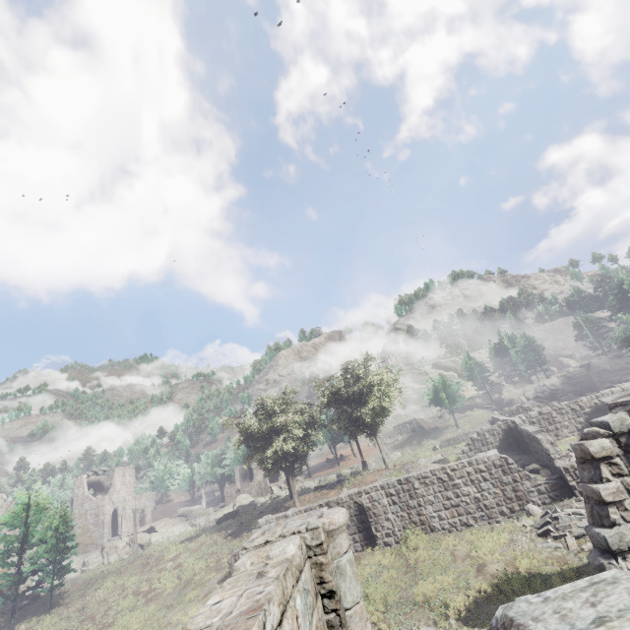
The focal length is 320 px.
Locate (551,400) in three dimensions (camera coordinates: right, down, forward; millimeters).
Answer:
(35605, 12806, 47375)

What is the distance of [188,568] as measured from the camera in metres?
23.6

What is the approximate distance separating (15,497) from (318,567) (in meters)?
37.7

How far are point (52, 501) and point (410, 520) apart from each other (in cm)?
3137

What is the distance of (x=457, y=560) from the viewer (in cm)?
1406

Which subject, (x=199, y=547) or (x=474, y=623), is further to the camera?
(x=199, y=547)

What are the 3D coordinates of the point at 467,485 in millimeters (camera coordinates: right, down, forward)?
(8042, 9031, 16656)

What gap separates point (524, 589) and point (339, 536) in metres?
10.6

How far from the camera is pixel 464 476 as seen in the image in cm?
1680

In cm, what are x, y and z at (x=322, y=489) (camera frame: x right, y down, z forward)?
(72, 1703, 3070)

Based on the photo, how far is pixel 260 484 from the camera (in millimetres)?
49219

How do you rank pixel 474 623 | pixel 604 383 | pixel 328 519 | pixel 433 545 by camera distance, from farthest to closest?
1. pixel 604 383
2. pixel 433 545
3. pixel 474 623
4. pixel 328 519

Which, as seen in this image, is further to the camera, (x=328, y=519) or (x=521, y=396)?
(x=521, y=396)

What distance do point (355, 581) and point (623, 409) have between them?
9645mm

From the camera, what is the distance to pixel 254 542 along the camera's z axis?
4777 mm

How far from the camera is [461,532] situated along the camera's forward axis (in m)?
16.1

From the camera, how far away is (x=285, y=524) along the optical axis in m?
5.41

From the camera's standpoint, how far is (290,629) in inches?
118

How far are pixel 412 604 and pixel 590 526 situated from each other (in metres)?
7.61

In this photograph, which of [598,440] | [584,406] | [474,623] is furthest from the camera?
[584,406]

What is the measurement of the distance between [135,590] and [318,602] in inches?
1175

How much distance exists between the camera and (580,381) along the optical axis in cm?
4484

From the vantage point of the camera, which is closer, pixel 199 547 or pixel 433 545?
pixel 433 545
